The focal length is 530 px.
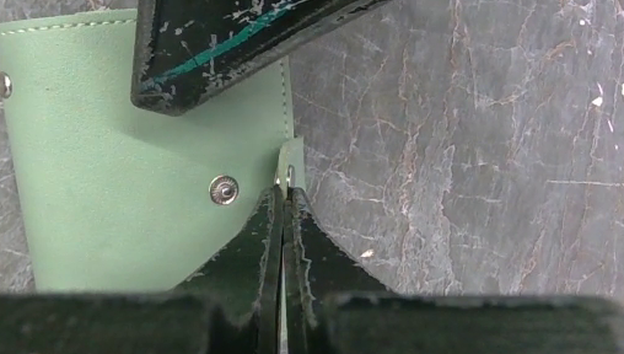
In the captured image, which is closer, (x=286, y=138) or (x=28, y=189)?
(x=28, y=189)

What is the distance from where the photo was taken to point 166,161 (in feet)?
0.477

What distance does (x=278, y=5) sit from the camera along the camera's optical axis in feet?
0.340

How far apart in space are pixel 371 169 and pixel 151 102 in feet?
0.355

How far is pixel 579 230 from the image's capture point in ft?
0.929

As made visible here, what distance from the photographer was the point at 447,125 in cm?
22.8

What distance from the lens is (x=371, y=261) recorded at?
216mm

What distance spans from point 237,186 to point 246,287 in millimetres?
78

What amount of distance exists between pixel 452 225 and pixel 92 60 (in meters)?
0.165

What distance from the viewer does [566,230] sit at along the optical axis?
277 mm

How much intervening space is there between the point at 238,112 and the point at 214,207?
0.028 m

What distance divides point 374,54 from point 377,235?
0.071 meters

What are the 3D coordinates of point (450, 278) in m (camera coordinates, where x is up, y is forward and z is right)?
(-0.044, 0.239, 0.060)

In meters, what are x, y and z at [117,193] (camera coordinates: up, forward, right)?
(-0.004, 0.142, -0.053)

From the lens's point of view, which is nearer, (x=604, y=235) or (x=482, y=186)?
(x=482, y=186)

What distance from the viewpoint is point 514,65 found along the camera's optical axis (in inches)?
9.63

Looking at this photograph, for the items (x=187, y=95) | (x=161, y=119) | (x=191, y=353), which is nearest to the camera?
(x=191, y=353)

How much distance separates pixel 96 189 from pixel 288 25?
7.2 cm

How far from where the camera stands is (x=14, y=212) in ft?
0.485

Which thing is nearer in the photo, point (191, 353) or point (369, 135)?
point (191, 353)

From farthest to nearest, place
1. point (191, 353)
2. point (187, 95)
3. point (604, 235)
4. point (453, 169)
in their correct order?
1. point (604, 235)
2. point (453, 169)
3. point (187, 95)
4. point (191, 353)

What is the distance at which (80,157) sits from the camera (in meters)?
0.138

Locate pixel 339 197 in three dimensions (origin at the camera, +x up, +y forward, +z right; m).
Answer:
(-0.007, 0.204, 0.010)
